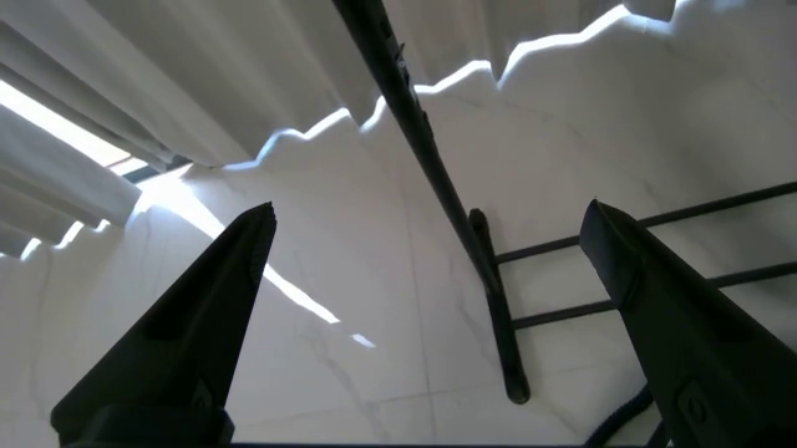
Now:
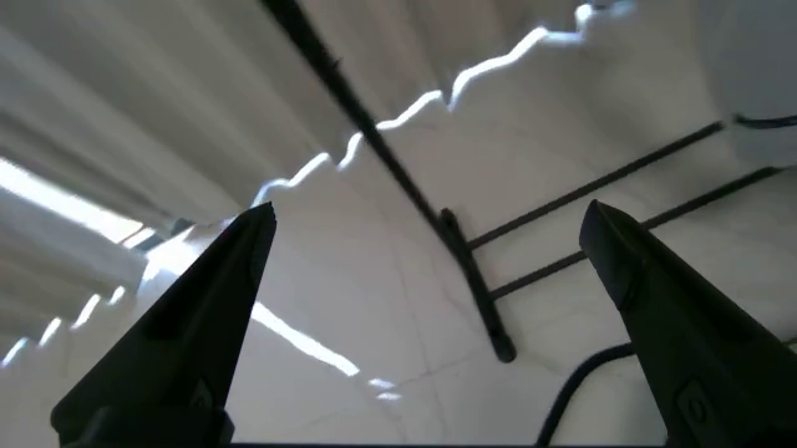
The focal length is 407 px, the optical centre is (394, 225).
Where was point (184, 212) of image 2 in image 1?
[186, 150]
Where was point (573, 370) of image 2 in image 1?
[592, 431]
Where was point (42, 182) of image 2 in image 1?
[23, 93]
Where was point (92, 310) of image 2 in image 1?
[76, 235]
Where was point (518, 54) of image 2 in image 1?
[591, 33]
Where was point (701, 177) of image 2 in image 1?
[788, 238]
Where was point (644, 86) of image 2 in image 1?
[738, 107]
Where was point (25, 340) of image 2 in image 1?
[5, 253]
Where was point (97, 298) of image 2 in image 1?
[81, 224]
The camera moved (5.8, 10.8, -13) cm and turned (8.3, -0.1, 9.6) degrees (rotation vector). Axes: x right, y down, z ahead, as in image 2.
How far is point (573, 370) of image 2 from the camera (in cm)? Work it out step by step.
In image 1: (592, 431)
Lens distortion: small
Without the rotation = (592, 431) rotated by (-8.3, 0.1, -9.6) degrees = (649, 471)
Disparity in y = 471 − 370 = 101 px
Pixels from centre = 471 − 225 = 246 px
Depth = (focal length × move down − pixels from centre × move ahead) ÷ disparity = (407 × 10.8 − 246 × (-13)) ÷ 101 = (4395.6 − (-3198)) ÷ 101 = 7593.6 ÷ 101 = 75.2 cm
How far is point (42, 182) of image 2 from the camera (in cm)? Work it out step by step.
In image 1: (23, 93)
Lens distortion: small
Without the rotation = (23, 93) rotated by (-8.3, 0.1, -9.6) degrees = (22, 217)
Disparity in y = 217 − 182 = 35 px
Pixels from centre = 217 − 225 = -8 px
Depth = (focal length × move down − pixels from centre × move ahead) ÷ disparity = (407 × 10.8 − (-8) × (-13)) ÷ 35 = (4395.6 − 104) ÷ 35 = 4291.6 ÷ 35 = 122.6 cm
